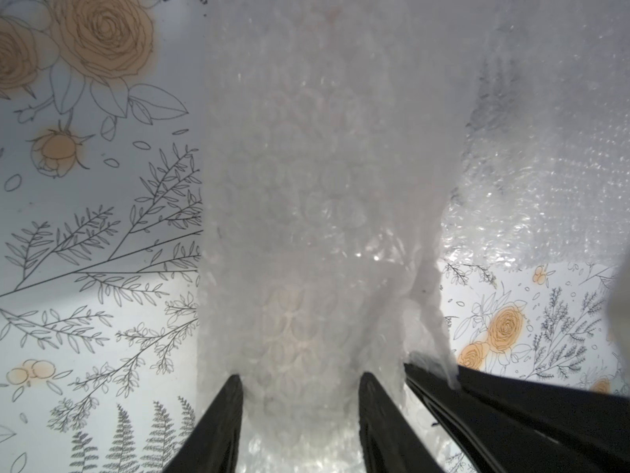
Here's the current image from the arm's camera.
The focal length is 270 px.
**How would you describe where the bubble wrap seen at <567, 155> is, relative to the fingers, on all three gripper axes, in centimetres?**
21.7 to the right, 4.6 up, 15.4 forward

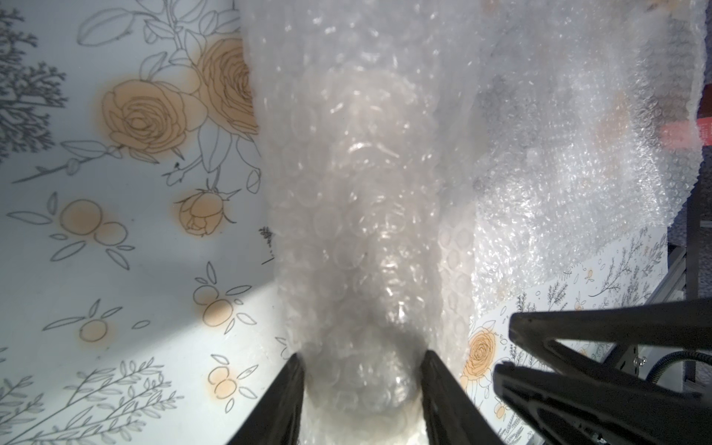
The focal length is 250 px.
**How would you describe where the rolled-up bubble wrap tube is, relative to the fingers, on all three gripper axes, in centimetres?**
8.5 to the right, 5.4 up, 12.1 forward

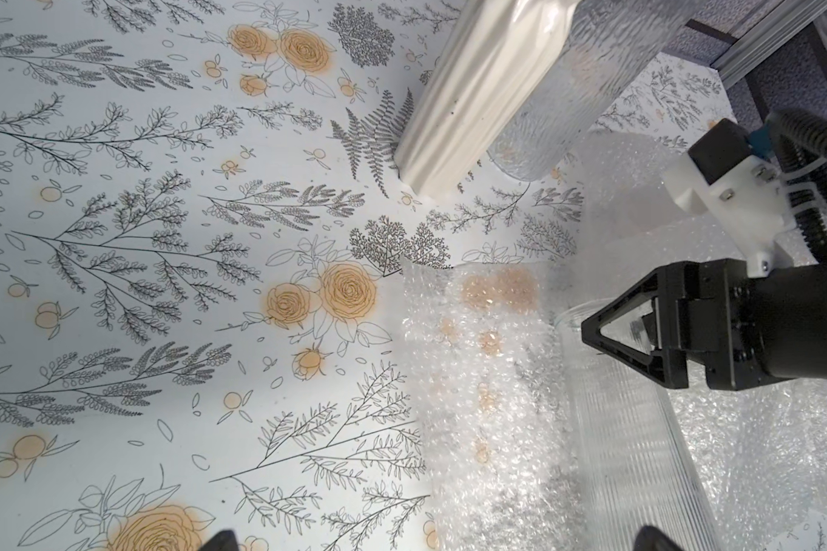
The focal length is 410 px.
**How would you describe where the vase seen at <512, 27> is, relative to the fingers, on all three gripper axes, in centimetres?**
4.2 to the right, 11.7 up, 18.7 forward

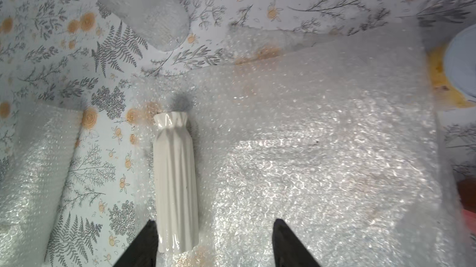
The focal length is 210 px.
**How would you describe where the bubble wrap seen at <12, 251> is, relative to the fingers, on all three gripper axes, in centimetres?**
33.7 to the left, 25.7 down, 14.7 forward

